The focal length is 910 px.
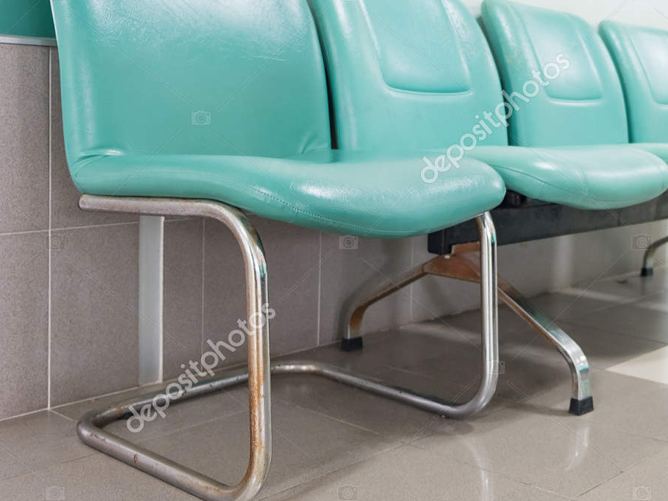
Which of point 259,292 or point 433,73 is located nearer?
point 259,292

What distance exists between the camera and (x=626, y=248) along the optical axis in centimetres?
319

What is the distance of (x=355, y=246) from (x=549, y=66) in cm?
72

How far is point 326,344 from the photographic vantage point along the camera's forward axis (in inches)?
86.5

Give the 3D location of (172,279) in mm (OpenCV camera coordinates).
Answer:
(-319, 57, 1857)

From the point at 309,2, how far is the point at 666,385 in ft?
3.71

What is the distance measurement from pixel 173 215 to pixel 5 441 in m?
0.48

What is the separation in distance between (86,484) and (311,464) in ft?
1.10

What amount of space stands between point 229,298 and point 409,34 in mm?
711

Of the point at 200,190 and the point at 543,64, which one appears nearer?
the point at 200,190

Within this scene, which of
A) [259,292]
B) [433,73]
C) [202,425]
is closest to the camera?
[259,292]

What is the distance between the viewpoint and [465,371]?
6.53 ft

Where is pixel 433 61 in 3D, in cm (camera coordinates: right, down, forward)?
(23, -44, 207)

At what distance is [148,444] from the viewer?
5.11 ft

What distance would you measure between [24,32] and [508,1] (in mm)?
1281

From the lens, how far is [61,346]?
1.74 meters

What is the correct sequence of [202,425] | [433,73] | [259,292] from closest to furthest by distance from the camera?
[259,292], [202,425], [433,73]

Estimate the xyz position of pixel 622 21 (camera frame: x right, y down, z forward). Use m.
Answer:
(1.01, -0.80, 3.06)

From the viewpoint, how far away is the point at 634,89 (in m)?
2.68

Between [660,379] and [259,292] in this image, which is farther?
[660,379]

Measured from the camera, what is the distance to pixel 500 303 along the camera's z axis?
248 centimetres

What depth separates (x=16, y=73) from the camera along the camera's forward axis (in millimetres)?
1635

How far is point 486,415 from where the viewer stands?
1.70 m
